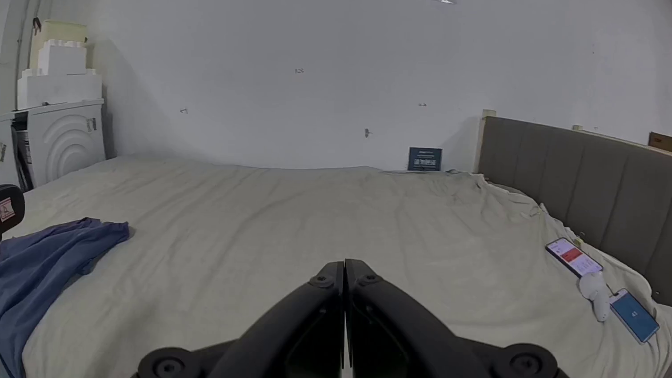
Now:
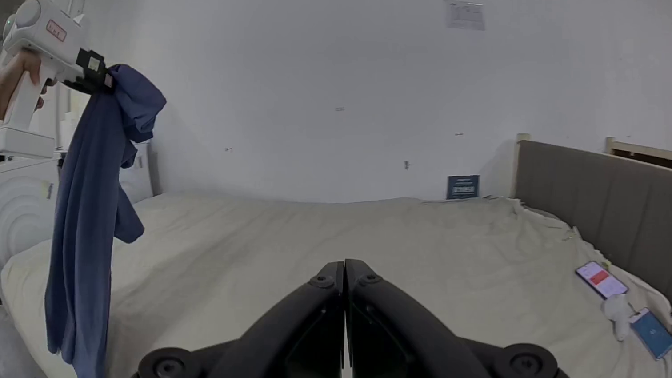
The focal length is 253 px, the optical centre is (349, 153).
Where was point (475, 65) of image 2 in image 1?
[445, 38]
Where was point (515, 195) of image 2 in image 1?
[479, 170]
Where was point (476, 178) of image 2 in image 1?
[438, 152]
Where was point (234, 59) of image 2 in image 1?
[195, 17]
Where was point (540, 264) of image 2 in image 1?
[507, 237]
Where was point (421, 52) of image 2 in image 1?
[390, 19]
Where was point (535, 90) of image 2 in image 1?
[504, 69]
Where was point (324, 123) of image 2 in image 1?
[283, 85]
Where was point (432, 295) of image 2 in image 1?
[390, 263]
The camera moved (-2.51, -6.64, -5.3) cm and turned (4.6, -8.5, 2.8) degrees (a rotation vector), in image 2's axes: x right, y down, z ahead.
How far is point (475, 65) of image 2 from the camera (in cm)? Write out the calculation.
Match in image 1: (445, 38)
Lens distortion: too large to triangulate
Depth by eye ≈ 114.8 cm
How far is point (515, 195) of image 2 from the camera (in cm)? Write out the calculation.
Match in image 1: (479, 170)
Lens distortion: too large to triangulate
Depth by eye ≈ 107.7 cm
